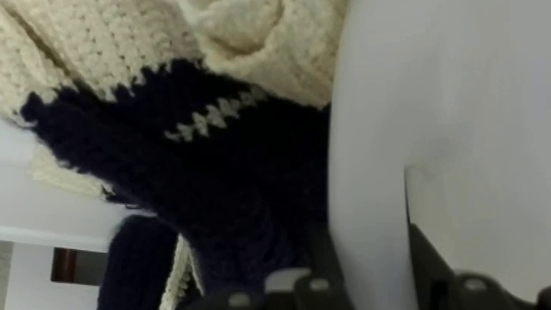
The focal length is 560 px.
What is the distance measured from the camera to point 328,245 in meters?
0.149

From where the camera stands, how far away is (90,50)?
9.89 inches

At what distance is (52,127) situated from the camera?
24.5cm

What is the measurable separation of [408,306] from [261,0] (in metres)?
0.127

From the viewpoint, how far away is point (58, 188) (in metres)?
0.418

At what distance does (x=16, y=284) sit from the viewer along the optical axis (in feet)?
1.961

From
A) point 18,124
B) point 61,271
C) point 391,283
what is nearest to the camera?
point 391,283

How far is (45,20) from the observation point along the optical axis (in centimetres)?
24.6

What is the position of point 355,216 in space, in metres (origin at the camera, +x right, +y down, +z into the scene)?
(0.022, 0.017, 0.157)

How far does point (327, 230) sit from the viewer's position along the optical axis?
0.514 ft

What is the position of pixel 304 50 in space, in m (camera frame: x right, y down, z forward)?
(0.012, -0.042, 0.232)

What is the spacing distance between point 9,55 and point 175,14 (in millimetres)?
75

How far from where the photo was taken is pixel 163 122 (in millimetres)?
264

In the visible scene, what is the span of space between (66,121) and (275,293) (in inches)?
6.16

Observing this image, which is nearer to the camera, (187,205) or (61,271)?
(187,205)

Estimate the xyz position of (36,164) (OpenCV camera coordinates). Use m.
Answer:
(-0.163, 0.007, 0.375)

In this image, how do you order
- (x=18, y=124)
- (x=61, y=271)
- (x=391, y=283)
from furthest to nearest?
1. (x=61, y=271)
2. (x=18, y=124)
3. (x=391, y=283)

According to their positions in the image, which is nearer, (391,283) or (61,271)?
(391,283)

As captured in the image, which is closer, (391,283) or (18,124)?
(391,283)

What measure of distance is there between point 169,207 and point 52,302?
430mm

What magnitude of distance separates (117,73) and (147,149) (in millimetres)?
37

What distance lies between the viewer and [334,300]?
0.119 m

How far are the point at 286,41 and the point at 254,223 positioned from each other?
0.274 ft
